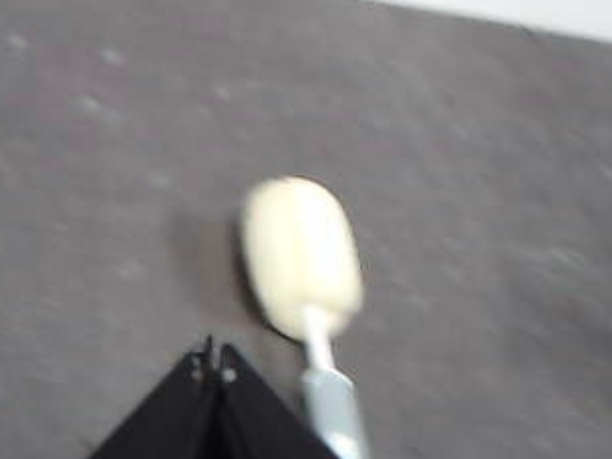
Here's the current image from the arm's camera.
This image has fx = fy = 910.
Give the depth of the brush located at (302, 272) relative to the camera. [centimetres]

42.5 centimetres

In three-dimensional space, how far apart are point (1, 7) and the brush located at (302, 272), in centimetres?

33.8 centimetres

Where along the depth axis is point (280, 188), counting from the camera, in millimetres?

457 millimetres

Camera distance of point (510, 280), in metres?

0.549 metres

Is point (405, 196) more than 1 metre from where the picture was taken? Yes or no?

no

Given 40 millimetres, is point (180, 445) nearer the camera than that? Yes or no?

no

